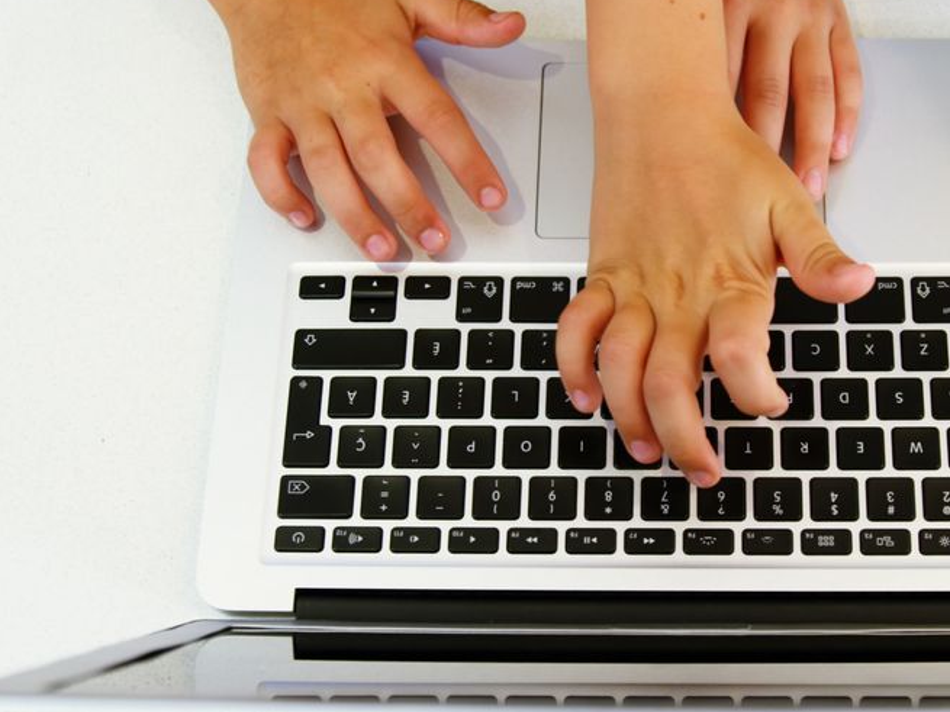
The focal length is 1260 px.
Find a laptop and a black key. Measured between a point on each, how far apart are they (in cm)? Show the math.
Laptop: pixel (814, 511), depth ≈ 40.7 cm
Black key: pixel (348, 348), depth ≈ 42.6 cm
Offset in the image plane ≈ 16.3 cm
Depth offset = 42.6 - 40.7 = 1.9 cm
Total distance = √(offset in the image plane² + depth offset²) = √(16.3² + 1.9²) = 16.4 cm
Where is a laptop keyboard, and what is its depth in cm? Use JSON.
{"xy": [791, 489], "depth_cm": 40.9}
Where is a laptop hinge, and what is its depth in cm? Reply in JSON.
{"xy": [678, 608], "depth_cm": 40.2}
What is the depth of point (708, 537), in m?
0.406
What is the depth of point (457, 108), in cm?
44.8
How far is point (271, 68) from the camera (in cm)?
45.6
